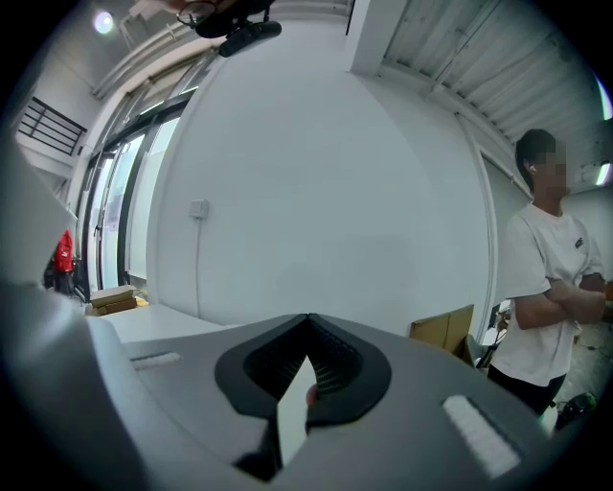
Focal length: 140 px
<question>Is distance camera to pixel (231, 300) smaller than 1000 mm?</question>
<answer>yes</answer>
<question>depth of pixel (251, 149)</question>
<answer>~611 mm</answer>
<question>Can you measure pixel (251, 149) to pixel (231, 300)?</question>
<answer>~720 mm</answer>
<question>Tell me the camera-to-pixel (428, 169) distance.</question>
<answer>~639 mm</answer>
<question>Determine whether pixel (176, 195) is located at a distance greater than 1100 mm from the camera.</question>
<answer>no</answer>
